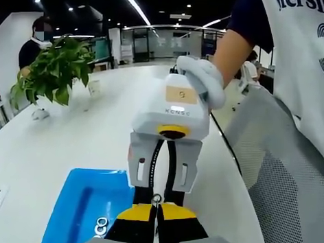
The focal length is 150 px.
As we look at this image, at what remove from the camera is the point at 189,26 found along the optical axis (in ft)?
17.35

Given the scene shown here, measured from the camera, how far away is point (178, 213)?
0.282 ft

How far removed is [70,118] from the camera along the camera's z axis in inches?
19.87

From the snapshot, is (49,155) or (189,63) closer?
(189,63)

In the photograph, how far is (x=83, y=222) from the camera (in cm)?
16.7

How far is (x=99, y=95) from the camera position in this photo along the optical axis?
2.392 feet

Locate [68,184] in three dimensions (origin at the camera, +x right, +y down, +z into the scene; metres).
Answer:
(-0.162, 0.107, 0.196)

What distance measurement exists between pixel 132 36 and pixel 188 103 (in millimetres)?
6599

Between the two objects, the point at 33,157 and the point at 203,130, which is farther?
the point at 33,157

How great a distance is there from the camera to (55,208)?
142mm

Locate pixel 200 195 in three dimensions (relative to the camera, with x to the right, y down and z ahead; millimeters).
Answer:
(70, 129, 225)

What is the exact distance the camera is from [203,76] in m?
0.13

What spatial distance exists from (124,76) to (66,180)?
3.578 feet

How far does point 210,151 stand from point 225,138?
3.42 inches

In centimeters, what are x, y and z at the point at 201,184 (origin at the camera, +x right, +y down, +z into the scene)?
(7.6, 11.7, 24.7)

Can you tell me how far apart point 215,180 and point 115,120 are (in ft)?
1.17

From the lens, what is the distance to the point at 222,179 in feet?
0.84

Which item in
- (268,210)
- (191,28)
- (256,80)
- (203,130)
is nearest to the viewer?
(203,130)

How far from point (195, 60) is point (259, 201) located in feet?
0.97

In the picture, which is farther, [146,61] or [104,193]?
[146,61]

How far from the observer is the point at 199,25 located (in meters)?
5.23

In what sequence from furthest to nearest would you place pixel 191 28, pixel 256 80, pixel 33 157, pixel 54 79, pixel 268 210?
pixel 191 28, pixel 256 80, pixel 54 79, pixel 33 157, pixel 268 210

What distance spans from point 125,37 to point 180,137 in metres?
6.65
